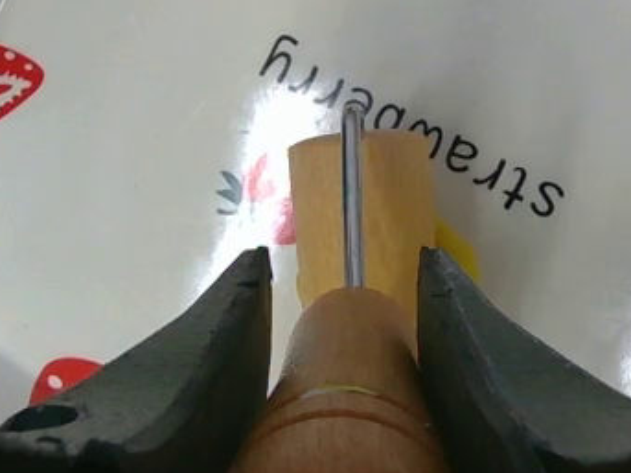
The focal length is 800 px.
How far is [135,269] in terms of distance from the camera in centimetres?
28.5

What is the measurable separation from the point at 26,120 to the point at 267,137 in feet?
0.303

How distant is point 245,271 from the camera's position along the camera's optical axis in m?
0.130

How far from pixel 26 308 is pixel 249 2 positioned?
137 mm

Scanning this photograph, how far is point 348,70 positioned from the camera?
0.850ft

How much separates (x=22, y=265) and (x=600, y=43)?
0.705 feet

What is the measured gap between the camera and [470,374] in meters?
0.088

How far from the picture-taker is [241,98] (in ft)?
0.884

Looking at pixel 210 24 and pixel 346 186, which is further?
pixel 210 24

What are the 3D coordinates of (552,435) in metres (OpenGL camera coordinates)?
(0.020, -0.017, -0.068)

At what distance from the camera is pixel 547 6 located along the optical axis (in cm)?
24.1

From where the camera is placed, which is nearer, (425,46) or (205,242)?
(425,46)

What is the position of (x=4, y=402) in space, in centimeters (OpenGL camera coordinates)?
(-11.3, -6.0, -29.9)

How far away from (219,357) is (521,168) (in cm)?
17.5

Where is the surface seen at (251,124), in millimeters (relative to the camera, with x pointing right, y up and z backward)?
(-22, 38, -269)

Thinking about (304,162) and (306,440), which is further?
(304,162)

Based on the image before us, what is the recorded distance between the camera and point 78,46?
0.284 meters

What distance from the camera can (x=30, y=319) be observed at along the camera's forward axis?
0.974 ft

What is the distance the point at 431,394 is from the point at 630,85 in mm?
167

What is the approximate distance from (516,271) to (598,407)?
0.177 meters

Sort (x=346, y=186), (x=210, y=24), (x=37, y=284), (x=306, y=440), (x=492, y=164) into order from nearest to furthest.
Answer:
1. (x=306, y=440)
2. (x=346, y=186)
3. (x=492, y=164)
4. (x=210, y=24)
5. (x=37, y=284)

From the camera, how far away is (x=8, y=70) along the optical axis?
0.292 meters

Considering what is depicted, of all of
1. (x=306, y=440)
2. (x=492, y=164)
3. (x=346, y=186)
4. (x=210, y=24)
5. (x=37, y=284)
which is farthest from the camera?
(x=37, y=284)
